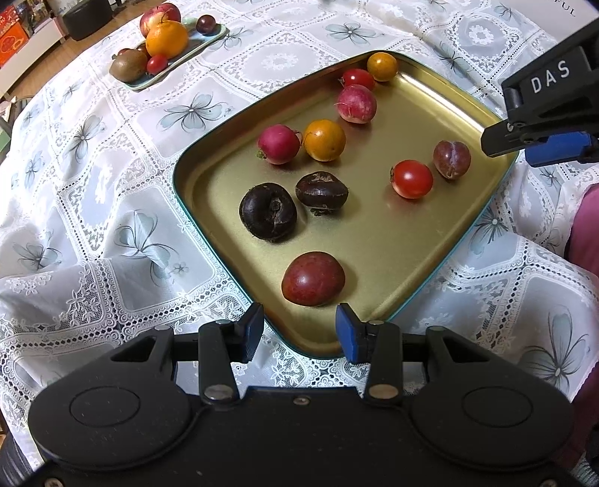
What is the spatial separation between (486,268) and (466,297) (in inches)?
1.31

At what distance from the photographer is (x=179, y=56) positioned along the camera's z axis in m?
0.330

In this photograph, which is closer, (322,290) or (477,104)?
(322,290)

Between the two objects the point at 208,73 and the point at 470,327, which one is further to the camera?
the point at 208,73

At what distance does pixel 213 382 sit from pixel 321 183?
6.67 inches

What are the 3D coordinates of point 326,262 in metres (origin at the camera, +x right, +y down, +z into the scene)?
(0.016, 0.012, 0.189)

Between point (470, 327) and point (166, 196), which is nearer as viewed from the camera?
point (470, 327)

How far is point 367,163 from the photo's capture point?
247mm

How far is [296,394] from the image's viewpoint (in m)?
0.060

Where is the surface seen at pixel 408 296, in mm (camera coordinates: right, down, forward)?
(79, 39, 196)

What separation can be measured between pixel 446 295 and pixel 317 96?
238 mm

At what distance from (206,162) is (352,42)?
0.900 feet

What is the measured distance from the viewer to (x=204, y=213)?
23.0 cm

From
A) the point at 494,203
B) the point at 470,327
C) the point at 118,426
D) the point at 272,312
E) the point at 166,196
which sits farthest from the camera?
the point at 494,203

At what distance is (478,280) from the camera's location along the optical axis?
8.04 inches

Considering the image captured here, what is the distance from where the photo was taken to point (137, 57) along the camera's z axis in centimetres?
29.0

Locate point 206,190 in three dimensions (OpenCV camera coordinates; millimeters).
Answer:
(-86, -48, 237)

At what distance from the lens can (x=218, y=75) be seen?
0.304 m

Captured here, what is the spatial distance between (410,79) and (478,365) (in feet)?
1.101

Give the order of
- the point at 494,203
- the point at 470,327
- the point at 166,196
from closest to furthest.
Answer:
the point at 470,327 → the point at 166,196 → the point at 494,203

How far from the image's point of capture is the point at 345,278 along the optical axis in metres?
0.213

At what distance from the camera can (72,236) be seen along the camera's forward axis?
0.783 ft

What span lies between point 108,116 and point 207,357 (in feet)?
1.239
